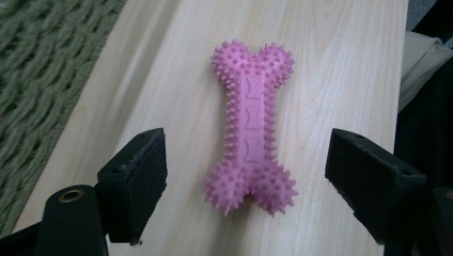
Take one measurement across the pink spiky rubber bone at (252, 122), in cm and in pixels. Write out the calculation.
Physical span ≈ 9.4 cm
Edges: (251, 194), (254, 54)
Apparent span = √((254 - 251)² + (194 - 54)²) = 140 px
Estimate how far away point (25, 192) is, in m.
0.153
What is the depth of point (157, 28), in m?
0.194
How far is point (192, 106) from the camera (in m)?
0.179
